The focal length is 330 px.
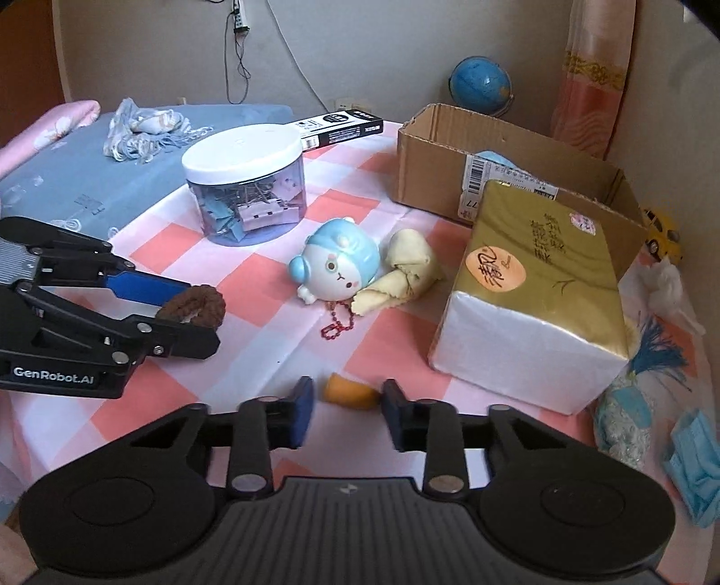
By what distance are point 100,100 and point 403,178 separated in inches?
117.90

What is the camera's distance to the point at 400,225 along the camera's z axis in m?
0.269

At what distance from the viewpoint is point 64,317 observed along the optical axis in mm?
97

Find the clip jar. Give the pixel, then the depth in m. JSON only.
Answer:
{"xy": [245, 193], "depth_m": 0.222}

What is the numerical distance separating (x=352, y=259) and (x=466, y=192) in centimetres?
13.0

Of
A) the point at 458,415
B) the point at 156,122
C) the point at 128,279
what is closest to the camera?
the point at 458,415

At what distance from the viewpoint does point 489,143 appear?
31.7cm

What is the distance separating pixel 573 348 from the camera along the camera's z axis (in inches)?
4.85

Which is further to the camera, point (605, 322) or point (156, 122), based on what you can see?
point (156, 122)

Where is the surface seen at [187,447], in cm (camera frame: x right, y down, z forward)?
(-3.6, 3.0, 6.3)

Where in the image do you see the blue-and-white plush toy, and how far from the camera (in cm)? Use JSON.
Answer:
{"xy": [335, 268], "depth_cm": 18.3}

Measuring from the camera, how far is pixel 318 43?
1054mm

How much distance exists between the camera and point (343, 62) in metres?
1.085

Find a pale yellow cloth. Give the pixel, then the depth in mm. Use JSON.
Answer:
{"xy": [404, 275], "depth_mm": 206}

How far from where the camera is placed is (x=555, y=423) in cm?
15.2

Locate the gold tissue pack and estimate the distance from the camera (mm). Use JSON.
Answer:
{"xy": [540, 287], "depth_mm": 137}

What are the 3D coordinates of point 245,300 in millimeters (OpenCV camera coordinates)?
(-69, -5, 212)

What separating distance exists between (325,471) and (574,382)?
0.417 feet

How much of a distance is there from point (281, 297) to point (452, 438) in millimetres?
159

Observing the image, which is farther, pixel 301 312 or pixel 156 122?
pixel 156 122

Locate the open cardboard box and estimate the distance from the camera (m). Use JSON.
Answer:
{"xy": [431, 171], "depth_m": 0.248}

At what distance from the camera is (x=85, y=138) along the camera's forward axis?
81.2 cm
